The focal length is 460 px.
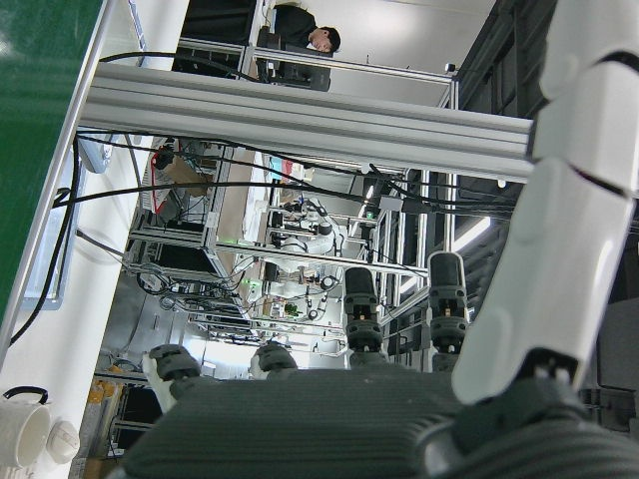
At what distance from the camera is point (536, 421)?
0.085 metres

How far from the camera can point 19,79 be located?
0.245 m

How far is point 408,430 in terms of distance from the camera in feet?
0.325

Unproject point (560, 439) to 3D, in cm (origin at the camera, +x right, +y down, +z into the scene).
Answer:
(4.2, 3.5, 8.1)

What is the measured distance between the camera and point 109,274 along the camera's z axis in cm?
108.4

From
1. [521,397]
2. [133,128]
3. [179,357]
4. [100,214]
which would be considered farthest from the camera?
[100,214]

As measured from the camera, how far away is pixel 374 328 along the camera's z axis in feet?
0.817

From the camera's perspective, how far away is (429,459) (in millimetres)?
92

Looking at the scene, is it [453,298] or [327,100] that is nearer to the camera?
[453,298]

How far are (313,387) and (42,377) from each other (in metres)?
0.895

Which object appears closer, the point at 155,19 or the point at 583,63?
the point at 583,63

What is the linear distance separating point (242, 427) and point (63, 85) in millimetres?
279

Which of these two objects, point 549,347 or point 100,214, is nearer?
point 549,347

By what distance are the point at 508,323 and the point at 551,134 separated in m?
0.043

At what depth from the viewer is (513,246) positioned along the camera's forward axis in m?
0.100

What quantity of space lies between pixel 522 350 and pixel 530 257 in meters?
0.019

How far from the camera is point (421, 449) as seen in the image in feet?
0.308

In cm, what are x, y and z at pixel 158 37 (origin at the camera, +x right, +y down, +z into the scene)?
(-39.8, -50.4, 113.0)

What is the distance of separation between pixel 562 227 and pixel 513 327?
2.2 centimetres

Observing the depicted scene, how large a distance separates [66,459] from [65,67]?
0.917 m

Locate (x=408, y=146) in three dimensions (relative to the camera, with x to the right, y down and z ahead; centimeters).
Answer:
(9.2, -10.2, 48.6)

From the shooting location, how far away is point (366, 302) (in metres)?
0.255

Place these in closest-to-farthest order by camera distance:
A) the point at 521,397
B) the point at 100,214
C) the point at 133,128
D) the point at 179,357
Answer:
the point at 521,397, the point at 179,357, the point at 133,128, the point at 100,214
